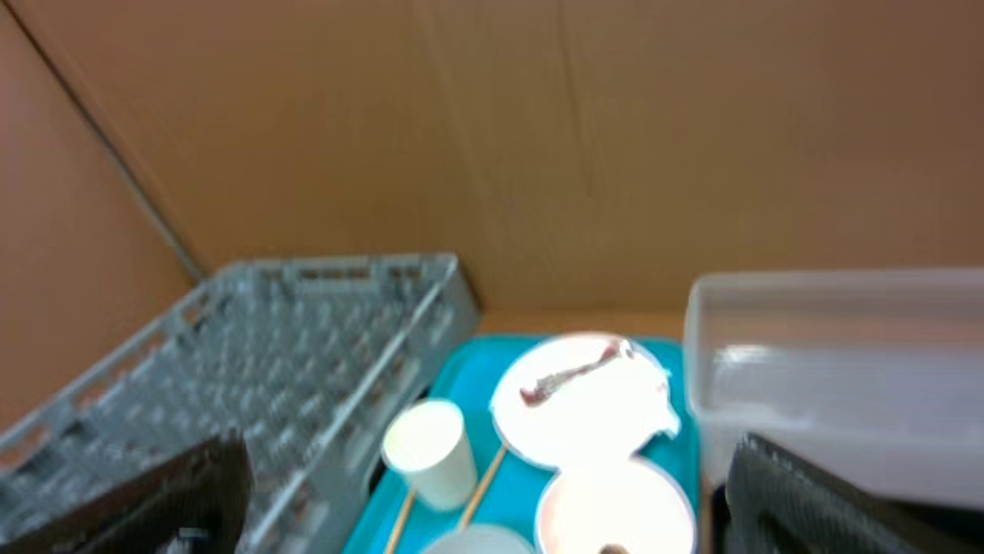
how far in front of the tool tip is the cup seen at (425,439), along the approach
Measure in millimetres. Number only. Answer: 288
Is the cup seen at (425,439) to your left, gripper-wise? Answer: Yep
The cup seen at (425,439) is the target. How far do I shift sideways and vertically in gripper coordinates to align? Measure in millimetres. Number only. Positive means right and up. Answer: [-60, -262]
